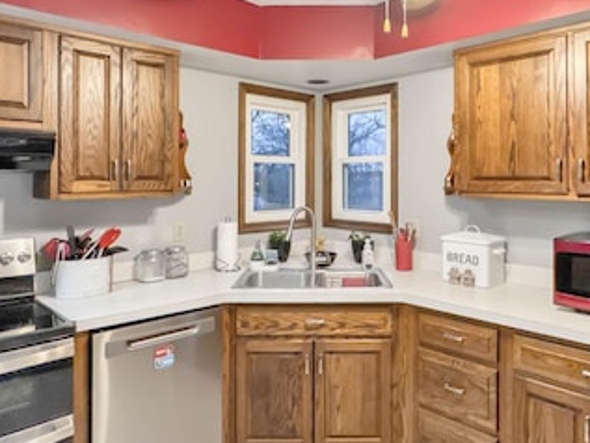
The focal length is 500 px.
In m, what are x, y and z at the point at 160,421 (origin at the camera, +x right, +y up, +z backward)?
(-0.58, -0.87, -2.30)

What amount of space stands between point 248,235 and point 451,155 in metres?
1.44

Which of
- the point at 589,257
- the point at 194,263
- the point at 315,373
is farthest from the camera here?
the point at 194,263

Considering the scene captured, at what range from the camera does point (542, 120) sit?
2.15 meters

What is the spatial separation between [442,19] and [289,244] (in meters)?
1.63

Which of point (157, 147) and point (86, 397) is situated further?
point (157, 147)

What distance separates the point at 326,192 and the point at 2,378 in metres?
2.24

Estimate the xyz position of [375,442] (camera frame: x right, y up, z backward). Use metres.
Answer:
(0.41, -1.09, -2.56)

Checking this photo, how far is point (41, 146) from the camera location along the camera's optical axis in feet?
6.87

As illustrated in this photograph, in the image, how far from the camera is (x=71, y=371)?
2016 millimetres

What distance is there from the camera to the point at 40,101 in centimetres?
216

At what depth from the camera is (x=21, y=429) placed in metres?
1.91

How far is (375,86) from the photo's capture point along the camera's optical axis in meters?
3.21

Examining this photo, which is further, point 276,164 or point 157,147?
point 276,164

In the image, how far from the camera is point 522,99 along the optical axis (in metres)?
2.21

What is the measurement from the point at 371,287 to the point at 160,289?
106 cm

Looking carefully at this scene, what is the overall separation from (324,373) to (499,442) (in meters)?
0.83

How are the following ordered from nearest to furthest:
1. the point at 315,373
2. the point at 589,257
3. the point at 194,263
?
the point at 589,257 < the point at 315,373 < the point at 194,263

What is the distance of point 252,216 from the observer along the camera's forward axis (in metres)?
3.34

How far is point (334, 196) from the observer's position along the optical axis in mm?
3533

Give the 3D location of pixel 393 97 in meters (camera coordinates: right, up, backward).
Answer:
(0.65, 0.81, -3.12)

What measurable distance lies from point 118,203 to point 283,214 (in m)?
1.16

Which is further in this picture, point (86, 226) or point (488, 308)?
point (86, 226)
